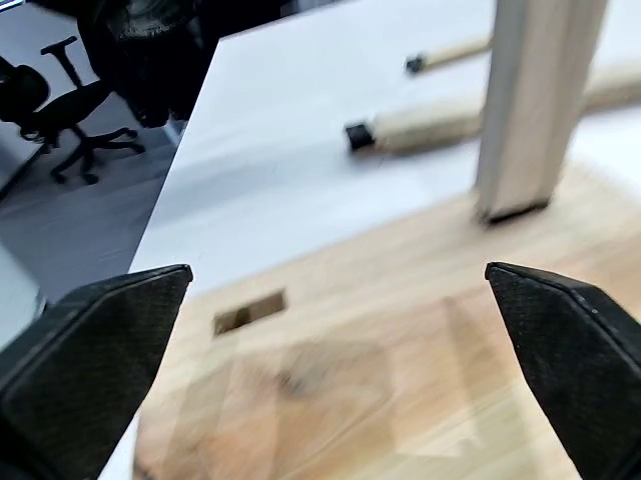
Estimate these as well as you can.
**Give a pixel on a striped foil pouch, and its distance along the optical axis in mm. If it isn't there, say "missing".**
missing

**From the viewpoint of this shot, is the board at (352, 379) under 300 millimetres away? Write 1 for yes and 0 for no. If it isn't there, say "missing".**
1

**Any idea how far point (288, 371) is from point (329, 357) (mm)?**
Approximately 17 millimetres.

